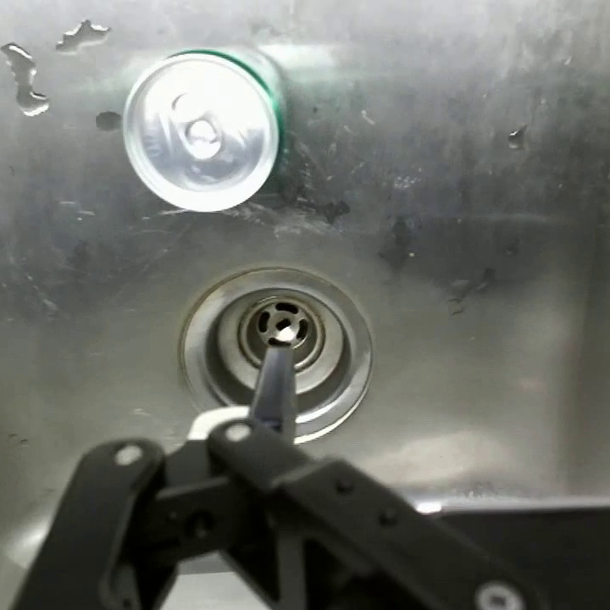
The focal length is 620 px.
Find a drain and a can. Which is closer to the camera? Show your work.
Drain: at (269, 306), depth: about 38.0 cm
Can: at (202, 125), depth: about 21.8 cm
Depths: 21.8 < 38.0
Answer: can
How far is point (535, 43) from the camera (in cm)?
30.9
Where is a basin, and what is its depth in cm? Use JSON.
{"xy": [511, 197], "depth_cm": 33.8}
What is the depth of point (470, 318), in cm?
36.4
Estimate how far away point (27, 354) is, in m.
0.361
